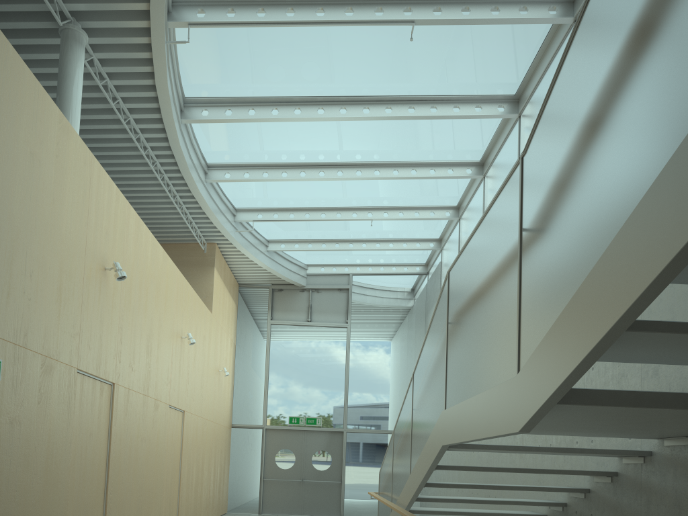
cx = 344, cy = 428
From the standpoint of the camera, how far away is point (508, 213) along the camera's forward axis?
2.72 metres

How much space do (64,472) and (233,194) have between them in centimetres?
688

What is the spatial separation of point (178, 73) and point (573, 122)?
6.43 meters

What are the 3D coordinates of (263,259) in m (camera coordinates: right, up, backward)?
(-1.76, 3.67, -12.38)

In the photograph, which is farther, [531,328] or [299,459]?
[299,459]

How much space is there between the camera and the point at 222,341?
40.4 feet

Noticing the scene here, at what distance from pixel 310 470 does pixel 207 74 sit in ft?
29.3

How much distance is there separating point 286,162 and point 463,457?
5642mm

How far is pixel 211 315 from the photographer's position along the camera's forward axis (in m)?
11.1

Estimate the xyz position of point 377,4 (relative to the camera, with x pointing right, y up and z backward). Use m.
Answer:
(0.34, 4.35, -5.85)

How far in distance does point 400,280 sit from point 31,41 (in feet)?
32.4

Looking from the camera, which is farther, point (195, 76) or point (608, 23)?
point (195, 76)

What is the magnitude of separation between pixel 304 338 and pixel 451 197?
16.8 ft

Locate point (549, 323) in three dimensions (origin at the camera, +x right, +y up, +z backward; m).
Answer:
(0.78, 0.40, -2.16)

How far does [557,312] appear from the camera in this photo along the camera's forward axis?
209 cm

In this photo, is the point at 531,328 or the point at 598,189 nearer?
the point at 598,189

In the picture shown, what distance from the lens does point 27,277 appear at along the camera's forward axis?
14.3 ft

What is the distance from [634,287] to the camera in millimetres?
1529

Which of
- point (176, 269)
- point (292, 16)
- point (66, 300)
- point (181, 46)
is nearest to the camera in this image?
point (66, 300)

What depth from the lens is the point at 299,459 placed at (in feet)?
46.1

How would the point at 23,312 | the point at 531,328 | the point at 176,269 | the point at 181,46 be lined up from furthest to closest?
the point at 176,269
the point at 181,46
the point at 23,312
the point at 531,328

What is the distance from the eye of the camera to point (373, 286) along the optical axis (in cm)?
1435

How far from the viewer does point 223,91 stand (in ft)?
23.7
